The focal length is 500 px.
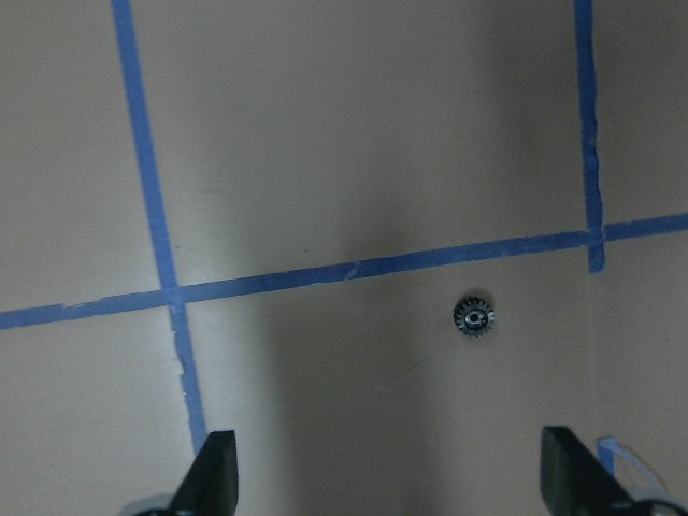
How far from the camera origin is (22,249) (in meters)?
0.283

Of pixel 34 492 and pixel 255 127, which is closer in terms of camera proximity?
pixel 255 127

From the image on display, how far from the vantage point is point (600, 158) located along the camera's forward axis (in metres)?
0.278

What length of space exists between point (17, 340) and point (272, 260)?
15.7 cm

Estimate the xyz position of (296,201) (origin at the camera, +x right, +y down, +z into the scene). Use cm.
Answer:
(-2.8, -3.3, 28.0)

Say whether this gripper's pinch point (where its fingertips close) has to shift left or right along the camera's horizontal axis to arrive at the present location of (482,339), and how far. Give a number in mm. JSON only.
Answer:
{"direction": "right", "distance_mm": 67}

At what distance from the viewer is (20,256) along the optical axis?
0.283 meters

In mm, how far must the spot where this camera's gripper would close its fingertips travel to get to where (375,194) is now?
152

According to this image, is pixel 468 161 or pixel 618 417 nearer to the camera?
pixel 468 161

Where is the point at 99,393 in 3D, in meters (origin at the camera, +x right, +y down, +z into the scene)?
(-0.147, 0.079, 0.295)

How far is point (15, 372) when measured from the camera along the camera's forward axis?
29.3 centimetres

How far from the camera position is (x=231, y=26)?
0.267m

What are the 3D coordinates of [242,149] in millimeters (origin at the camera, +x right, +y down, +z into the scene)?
(-58, -61, 276)

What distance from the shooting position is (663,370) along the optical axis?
0.297 m

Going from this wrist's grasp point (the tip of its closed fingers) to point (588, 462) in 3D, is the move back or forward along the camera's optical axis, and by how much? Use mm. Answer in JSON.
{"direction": "back", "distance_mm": 38}

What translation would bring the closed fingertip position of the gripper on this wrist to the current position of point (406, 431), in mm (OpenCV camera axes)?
(24, 46, 140)

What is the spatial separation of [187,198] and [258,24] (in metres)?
0.102

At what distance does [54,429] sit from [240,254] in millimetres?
156

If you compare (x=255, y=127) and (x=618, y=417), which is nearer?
(x=255, y=127)

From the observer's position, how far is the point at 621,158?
0.278 m

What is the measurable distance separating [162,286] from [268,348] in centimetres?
7.0

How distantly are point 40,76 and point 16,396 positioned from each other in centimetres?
18.5

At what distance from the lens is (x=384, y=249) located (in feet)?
0.932

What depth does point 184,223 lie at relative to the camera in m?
0.281

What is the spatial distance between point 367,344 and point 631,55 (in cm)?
21.7
